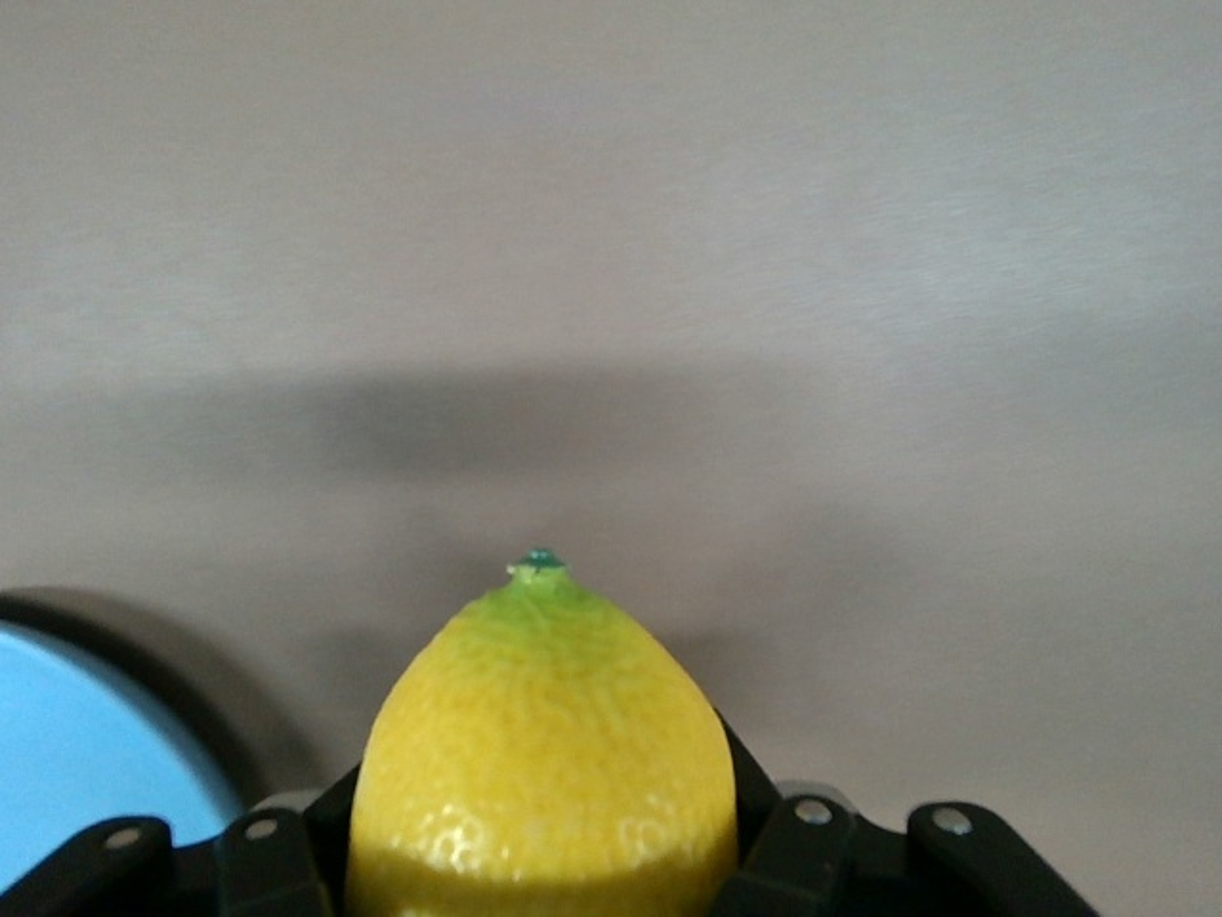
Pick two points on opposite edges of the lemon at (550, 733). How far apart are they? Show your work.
Actual size ≈ 5.5 cm
Edges: (371, 733), (724, 733)
Apparent size = 724 − 371 = 353 px
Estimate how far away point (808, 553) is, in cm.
20.5
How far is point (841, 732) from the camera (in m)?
0.213
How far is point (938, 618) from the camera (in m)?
0.204
